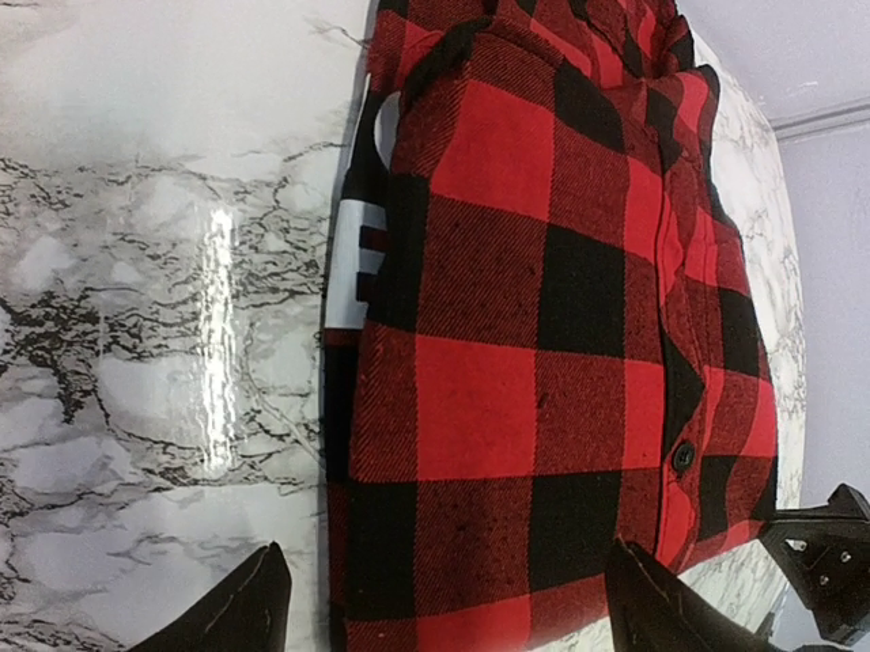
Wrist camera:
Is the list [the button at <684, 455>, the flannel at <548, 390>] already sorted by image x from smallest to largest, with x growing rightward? no
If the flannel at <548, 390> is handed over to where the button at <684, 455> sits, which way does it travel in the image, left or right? right
